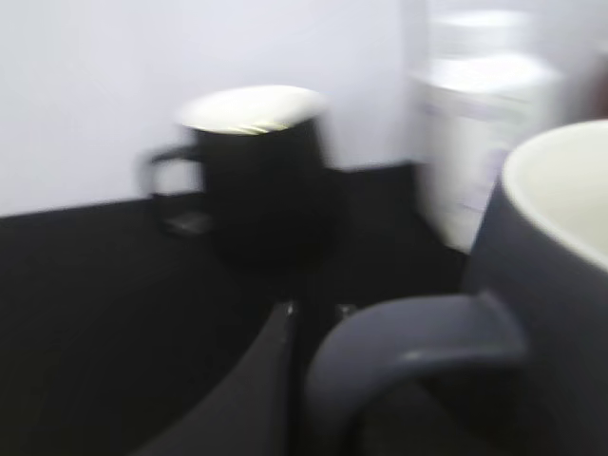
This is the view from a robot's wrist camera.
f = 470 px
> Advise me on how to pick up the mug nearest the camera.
Grip it by its handle, keeping it upright.
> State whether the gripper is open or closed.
It's not clear from this blurry photo whether the gripper is open or closed.
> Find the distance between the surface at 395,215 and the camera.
0.305 metres
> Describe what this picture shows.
A blurry close-up shows a dark grey mug in the right foreground, a black mug with a pale interior further back, and a white container, on a black surface against a pale wall.
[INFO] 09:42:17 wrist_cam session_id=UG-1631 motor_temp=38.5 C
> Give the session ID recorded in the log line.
The session ID is UG-1631.
